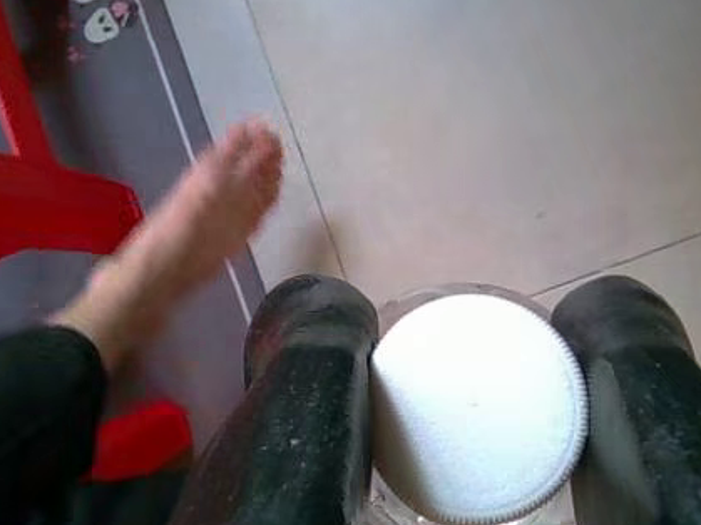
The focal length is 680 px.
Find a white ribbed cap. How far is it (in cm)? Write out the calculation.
Position in the image: (477, 385)
Endpoints: (478, 294), (482, 523)
Size in the image = sqrt((482 - 478)^2 + (523 - 294)^2) = 229 px
Actual size ≈ 2.7 cm
Distance = focal length * actual size / size in the image = 680 * 2.7 / 229 = 8.0 cm
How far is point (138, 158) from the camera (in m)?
0.73
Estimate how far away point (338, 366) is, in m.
0.07
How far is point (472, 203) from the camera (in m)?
0.65
